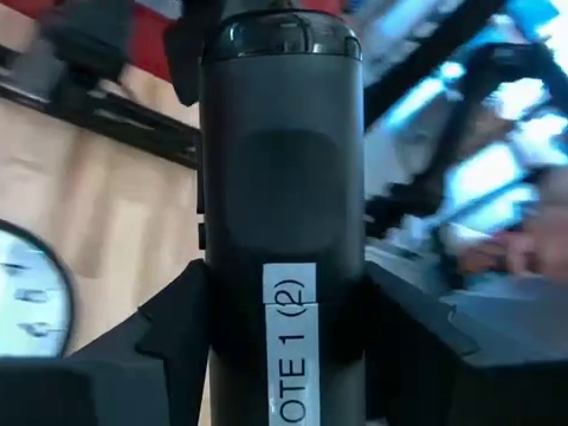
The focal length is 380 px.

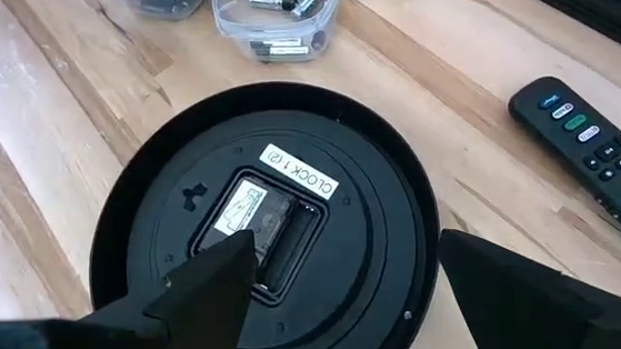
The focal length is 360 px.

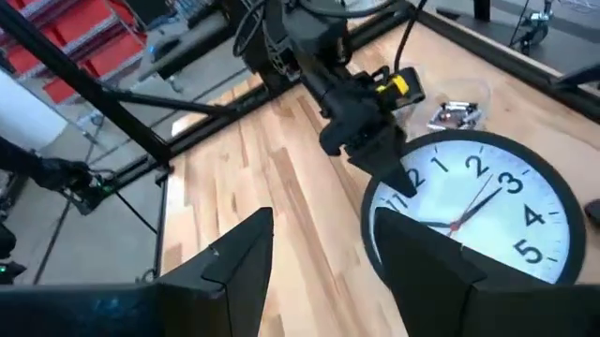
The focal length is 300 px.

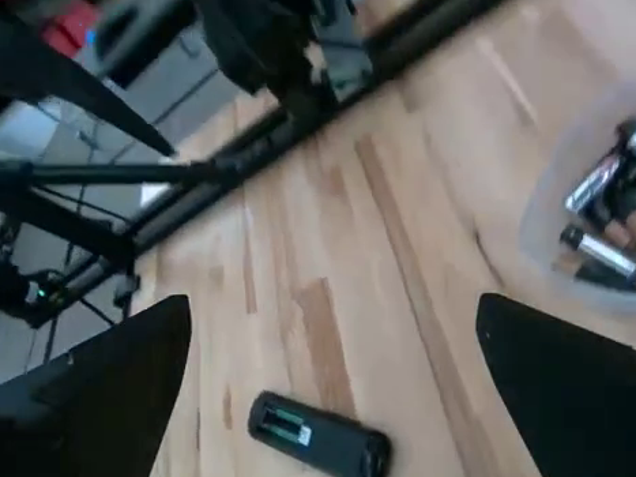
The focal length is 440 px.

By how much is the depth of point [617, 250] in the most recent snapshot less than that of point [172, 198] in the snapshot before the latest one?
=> 43.4 centimetres.
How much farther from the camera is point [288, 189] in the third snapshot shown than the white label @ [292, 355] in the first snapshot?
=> 48.8 centimetres.
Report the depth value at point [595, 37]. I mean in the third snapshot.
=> 138.0 centimetres.
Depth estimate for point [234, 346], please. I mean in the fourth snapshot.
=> 46.7 centimetres.
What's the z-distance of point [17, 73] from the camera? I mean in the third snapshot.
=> 315.6 centimetres.
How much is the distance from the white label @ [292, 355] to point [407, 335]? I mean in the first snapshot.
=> 2.5 centimetres.
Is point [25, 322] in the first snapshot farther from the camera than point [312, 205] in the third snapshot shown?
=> No.
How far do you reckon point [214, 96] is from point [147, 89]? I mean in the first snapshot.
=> 58.3 centimetres.
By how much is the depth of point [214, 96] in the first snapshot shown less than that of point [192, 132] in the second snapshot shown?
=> 15.1 centimetres.
